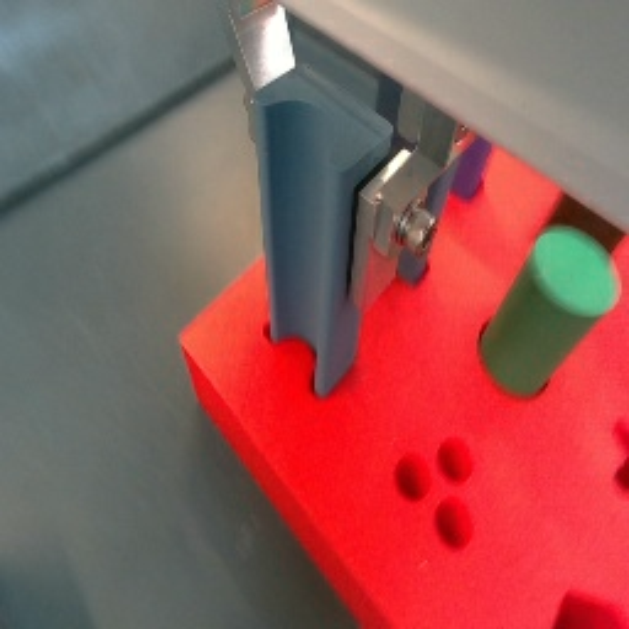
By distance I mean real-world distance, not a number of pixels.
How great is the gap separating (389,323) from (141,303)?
0.534 feet

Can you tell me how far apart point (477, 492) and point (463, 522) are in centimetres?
1.1

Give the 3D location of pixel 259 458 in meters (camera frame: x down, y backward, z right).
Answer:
(0.048, -0.171, -0.021)

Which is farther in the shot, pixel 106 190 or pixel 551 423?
pixel 106 190

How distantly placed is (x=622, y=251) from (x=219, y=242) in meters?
0.256

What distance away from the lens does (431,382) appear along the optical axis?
179mm

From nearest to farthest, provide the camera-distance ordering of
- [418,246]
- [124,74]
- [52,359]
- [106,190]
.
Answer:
1. [418,246]
2. [52,359]
3. [106,190]
4. [124,74]

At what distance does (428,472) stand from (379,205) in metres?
0.095

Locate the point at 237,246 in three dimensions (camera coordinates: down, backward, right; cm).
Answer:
(-3.7, -27.8, -5.1)

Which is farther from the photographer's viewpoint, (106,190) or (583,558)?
(106,190)

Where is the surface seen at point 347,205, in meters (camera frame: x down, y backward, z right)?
(-0.024, -0.114, 0.012)

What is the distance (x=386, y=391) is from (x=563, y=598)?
3.43 inches

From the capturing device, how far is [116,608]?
0.579 ft

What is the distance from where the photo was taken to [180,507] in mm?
197

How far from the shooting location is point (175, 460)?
8.18 inches

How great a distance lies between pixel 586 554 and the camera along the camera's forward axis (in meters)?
0.148

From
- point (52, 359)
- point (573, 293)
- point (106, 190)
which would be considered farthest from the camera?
point (106, 190)

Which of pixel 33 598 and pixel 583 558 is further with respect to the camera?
pixel 33 598

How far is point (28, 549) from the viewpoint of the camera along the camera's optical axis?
18.6cm

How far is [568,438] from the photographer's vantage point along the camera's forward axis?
16.9cm

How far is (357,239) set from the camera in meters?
0.123

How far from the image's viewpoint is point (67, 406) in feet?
0.718

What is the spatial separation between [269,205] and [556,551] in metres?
0.150
